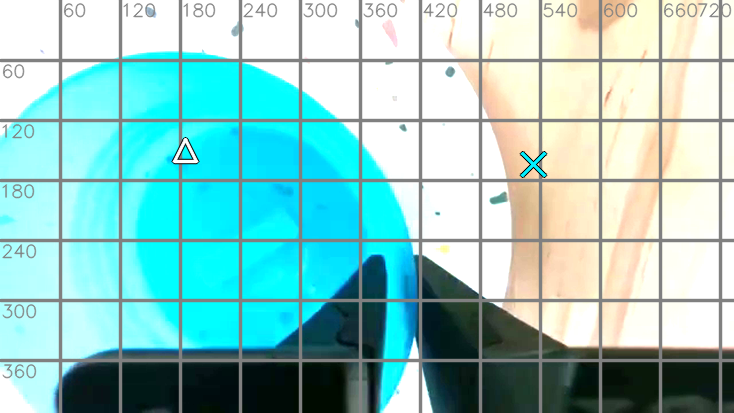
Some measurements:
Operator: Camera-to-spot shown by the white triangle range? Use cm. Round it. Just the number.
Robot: 13
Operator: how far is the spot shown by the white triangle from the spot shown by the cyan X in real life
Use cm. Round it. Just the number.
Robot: 12
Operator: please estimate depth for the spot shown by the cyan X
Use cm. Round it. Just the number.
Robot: 11
